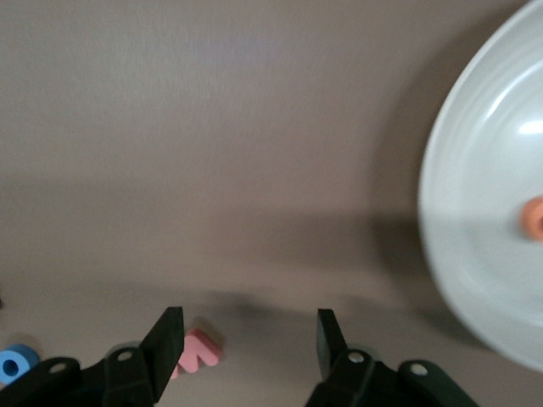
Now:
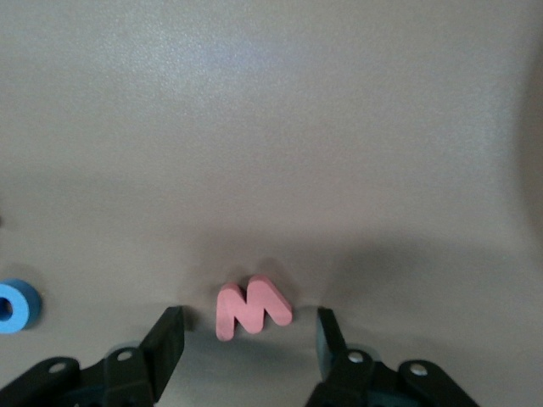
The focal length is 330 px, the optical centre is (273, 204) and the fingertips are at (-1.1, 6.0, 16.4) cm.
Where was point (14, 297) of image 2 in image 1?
[18, 359]
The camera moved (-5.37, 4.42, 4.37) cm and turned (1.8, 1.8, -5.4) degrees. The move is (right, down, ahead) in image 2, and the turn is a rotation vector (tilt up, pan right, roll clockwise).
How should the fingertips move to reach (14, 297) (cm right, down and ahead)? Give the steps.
Same point in image 1: (18, 359)
Lens distortion: small
Without the rotation = (18, 359) rotated by (-1.8, -1.8, 5.4) degrees = (-18, 350)
Disparity in y = 350 - 297 = 53 px
Pixels from centre = 350 - 204 = 146 px
Depth = (focal length · move down - pixels from centre · move ahead) / disparity = (330 · 4.42 - 146 · 4.37) / 53 = (1458.6 - 638.02) / 53 = 820.58 / 53 = 15.5 cm
Right of the camera = (x - centre x) · depth / focal length = (14 - 273) · 15.5 / 330 = -12.2 cm
Down from the camera = (y - centre y) · depth / focal length = (297 - 204) · 15.5 / 330 = 4.4 cm
Offset = (right, down, depth) - fingertips = (-12.2, 4.4, 15.5) - (-1.1, 6.0, 16.4) = (-11.1, -1.6, -0.9) cm
Would the fingertips close on that exact spot? no
